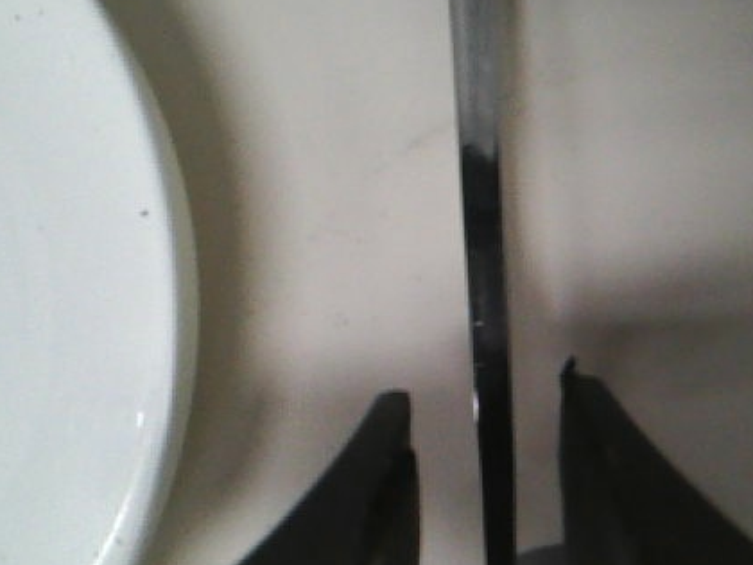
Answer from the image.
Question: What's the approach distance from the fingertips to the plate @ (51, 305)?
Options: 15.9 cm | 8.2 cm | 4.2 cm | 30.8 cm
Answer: 4.2 cm

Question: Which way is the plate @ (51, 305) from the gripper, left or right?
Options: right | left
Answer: left

